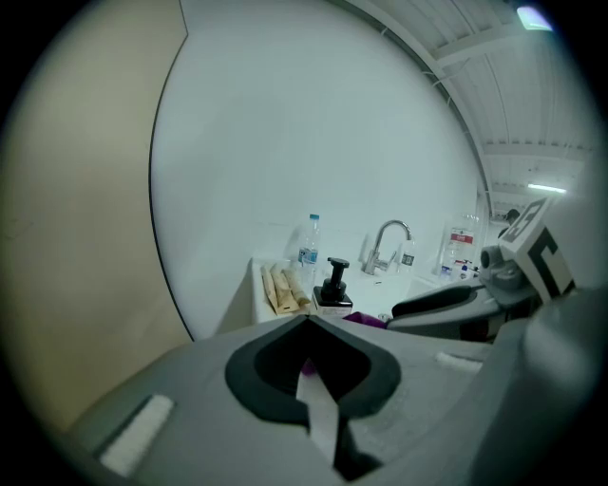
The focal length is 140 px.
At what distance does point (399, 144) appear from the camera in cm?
62.5

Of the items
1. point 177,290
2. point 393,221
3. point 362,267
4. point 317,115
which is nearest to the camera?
point 177,290

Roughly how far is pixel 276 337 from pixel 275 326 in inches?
0.64

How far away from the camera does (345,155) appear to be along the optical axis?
52.3 centimetres

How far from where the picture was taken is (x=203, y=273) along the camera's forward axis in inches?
16.58

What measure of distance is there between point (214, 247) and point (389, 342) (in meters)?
0.499

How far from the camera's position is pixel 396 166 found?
0.642 m

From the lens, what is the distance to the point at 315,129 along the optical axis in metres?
0.458

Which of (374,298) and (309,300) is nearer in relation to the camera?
(309,300)

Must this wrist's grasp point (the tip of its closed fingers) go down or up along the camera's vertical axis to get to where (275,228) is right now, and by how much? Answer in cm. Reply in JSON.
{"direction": "up", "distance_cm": 10.4}

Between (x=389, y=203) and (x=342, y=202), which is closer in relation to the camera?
(x=342, y=202)

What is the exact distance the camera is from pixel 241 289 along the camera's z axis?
18.98 inches

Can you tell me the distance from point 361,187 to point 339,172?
127mm

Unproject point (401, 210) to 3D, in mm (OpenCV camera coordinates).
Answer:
(542, -185, 714)

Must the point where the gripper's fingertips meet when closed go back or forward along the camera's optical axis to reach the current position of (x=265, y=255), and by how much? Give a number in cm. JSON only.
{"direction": "forward", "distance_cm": 38.4}

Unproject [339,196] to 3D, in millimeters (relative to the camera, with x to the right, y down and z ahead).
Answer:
(137, -186, 554)

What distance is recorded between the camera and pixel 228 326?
1.580ft

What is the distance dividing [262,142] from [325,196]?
11.63 inches

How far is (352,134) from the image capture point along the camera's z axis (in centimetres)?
51.3

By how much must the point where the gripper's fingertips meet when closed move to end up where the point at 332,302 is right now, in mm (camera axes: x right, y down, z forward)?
(41, 56, 139)

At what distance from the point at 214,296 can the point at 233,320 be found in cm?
12.6

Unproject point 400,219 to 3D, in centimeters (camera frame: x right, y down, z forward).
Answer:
(54.0, -13.2, 72.5)

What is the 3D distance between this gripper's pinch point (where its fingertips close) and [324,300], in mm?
154

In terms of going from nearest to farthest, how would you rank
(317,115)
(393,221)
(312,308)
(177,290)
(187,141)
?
(312,308) < (187,141) < (177,290) < (317,115) < (393,221)

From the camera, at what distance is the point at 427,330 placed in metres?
0.088

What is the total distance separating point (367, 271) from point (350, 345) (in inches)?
24.80
